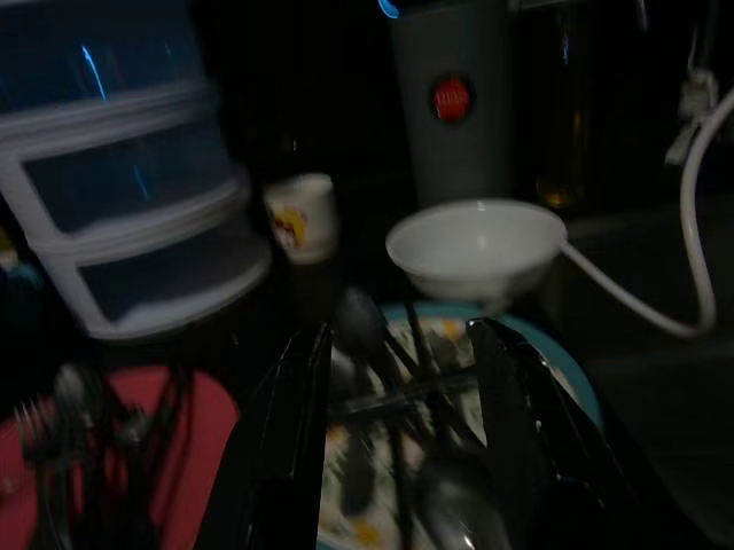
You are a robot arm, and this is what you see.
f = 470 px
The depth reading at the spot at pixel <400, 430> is 274 mm.
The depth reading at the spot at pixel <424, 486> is 229 mm.
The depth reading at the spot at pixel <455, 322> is 367 mm.
